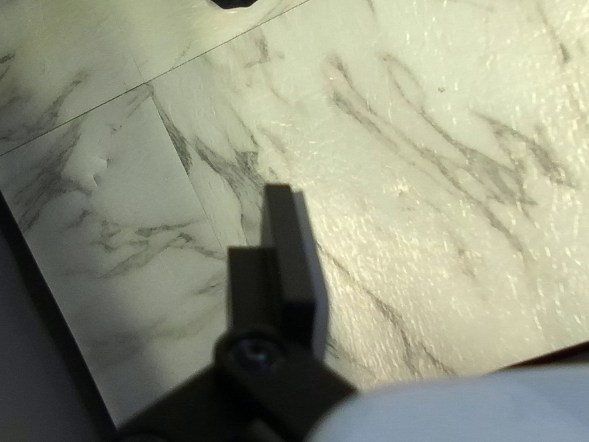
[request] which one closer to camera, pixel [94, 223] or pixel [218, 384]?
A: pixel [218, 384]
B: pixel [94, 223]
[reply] A
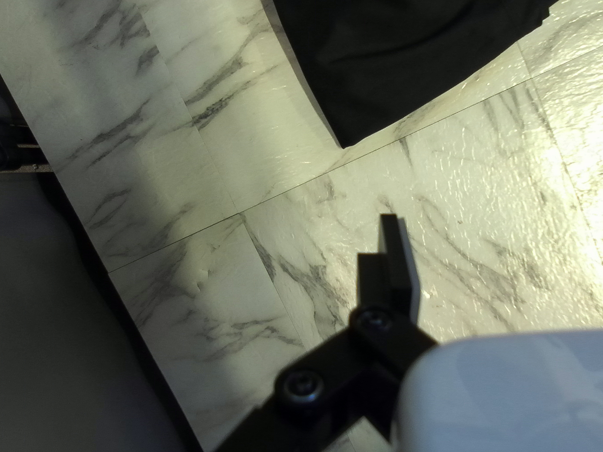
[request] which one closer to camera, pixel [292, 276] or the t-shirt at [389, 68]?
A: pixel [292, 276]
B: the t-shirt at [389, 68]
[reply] B
